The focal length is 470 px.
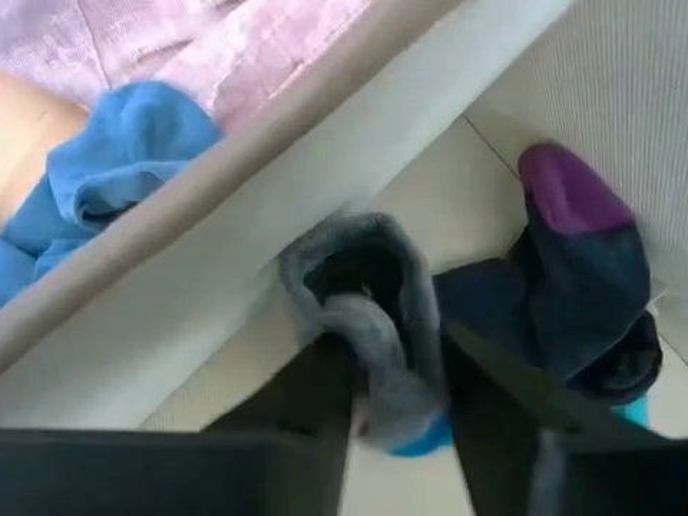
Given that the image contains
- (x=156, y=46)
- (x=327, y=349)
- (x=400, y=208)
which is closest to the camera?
(x=327, y=349)

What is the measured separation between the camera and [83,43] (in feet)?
0.630

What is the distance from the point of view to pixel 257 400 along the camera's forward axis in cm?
6.6

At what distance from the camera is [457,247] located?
0.242m

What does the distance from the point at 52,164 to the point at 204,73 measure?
0.245ft

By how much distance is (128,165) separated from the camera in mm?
189

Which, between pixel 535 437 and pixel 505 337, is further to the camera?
pixel 505 337

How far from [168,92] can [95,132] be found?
0.035 metres

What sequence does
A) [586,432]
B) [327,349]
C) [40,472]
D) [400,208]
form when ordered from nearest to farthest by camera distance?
[40,472], [586,432], [327,349], [400,208]

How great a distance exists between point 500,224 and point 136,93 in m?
0.183

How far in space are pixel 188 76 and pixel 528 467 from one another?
19.9 cm

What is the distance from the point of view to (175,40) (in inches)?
8.02

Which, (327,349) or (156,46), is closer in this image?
(327,349)

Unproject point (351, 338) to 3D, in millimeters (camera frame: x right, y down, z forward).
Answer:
(2, 16, 91)

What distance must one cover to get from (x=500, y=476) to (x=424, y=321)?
0.117 ft

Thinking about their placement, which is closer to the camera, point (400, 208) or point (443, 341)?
point (443, 341)

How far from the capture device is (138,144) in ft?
0.617

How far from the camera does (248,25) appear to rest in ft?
0.693

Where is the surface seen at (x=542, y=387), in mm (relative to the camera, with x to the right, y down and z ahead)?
(30, 20, 70)

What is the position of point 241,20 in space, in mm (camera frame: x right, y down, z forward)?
(-46, -107, 210)

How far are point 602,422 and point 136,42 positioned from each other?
0.218 metres

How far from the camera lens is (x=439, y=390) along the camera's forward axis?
96 millimetres

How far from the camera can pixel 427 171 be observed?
242 mm
